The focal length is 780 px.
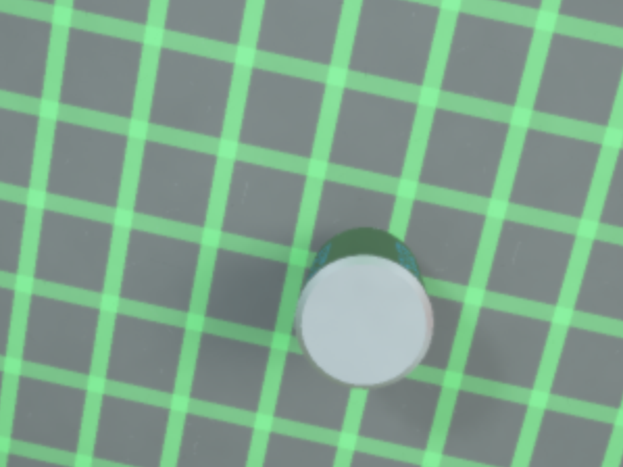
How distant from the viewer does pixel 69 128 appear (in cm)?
51.6

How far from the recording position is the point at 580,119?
0.49 m

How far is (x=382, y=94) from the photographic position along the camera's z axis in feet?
1.64

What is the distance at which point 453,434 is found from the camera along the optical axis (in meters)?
0.53

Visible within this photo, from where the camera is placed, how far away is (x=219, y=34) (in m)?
0.50

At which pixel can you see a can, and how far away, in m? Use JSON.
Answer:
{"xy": [363, 309], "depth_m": 0.408}

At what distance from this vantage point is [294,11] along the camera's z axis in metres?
0.49

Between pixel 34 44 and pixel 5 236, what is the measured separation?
0.13 metres

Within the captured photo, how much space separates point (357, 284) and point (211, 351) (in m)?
0.17

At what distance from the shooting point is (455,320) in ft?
1.70

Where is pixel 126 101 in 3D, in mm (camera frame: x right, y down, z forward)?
(-120, -85, 511)

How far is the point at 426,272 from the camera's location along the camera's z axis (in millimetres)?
514

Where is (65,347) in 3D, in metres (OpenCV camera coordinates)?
(-0.170, 0.079, 0.540)
